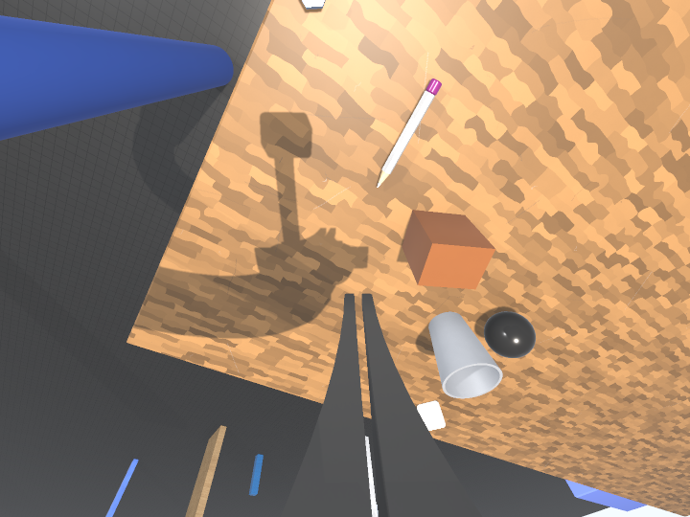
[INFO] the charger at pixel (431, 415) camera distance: 0.478 metres.
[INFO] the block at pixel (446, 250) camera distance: 0.242 metres.
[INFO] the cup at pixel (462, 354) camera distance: 0.314 metres.
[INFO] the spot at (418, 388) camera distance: 0.471 metres.
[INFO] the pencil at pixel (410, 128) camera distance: 0.240 metres.
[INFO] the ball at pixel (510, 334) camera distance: 0.339 metres.
